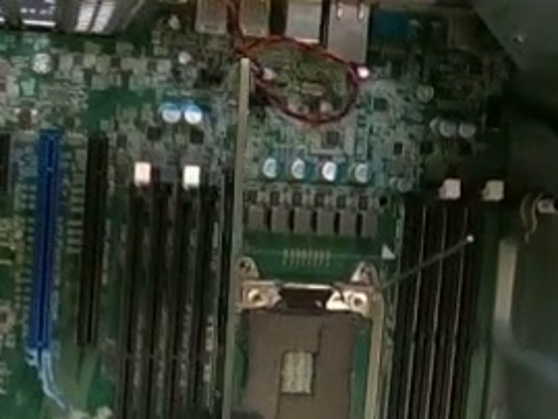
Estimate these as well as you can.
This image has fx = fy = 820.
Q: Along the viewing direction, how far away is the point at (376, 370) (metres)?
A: About 0.391 m.
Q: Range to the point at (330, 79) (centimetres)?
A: 37.0 cm, roughly.
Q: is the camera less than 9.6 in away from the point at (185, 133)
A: No.
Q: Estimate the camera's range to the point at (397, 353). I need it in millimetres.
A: Around 390 mm.
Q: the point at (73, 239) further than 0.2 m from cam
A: Yes.
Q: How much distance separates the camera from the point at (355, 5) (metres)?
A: 0.340 m.
